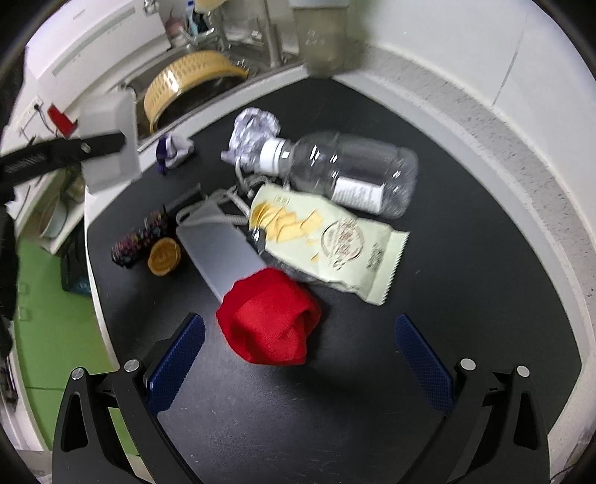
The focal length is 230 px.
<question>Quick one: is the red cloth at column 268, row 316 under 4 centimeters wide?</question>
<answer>no</answer>
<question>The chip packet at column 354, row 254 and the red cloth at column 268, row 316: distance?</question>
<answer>7.3 centimeters</answer>
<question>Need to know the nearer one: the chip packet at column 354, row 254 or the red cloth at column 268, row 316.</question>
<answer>the red cloth</answer>
